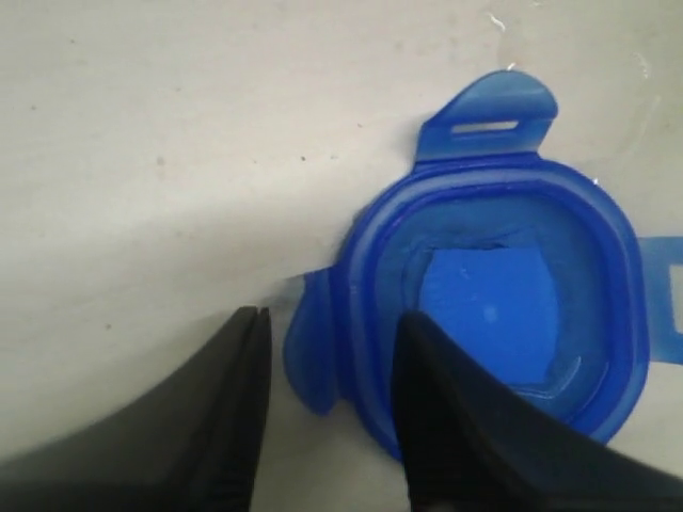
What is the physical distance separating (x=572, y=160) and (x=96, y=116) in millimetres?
123

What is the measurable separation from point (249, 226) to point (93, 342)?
0.151ft

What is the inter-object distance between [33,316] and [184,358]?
0.036 m

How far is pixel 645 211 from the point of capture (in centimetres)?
14.5

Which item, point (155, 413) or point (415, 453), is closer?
point (155, 413)

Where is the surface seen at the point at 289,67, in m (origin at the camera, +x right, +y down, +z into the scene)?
(-0.013, -0.042, 0.135)

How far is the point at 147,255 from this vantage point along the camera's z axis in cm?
12.9

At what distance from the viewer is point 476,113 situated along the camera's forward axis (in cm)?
13.3

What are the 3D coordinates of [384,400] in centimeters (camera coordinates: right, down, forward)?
(1.1, 4.2, 13.1)

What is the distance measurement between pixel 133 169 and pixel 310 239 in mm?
46

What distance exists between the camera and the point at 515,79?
13.4 centimetres

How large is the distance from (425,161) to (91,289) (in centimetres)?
8.9

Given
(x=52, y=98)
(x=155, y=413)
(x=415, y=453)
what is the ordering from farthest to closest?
1. (x=52, y=98)
2. (x=415, y=453)
3. (x=155, y=413)

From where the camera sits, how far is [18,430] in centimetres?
12.4

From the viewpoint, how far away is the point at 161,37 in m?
0.131

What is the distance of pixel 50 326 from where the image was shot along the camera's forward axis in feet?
0.413

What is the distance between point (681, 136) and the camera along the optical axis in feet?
0.482

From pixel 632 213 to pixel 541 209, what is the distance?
0.092ft

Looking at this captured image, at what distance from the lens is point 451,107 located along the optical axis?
13.3 centimetres

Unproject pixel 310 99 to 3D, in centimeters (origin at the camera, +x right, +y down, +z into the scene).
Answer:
(-0.8, -3.4, 13.5)

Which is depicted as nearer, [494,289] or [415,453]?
[415,453]

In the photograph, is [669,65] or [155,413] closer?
[155,413]

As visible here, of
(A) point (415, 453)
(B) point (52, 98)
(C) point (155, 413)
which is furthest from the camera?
(B) point (52, 98)
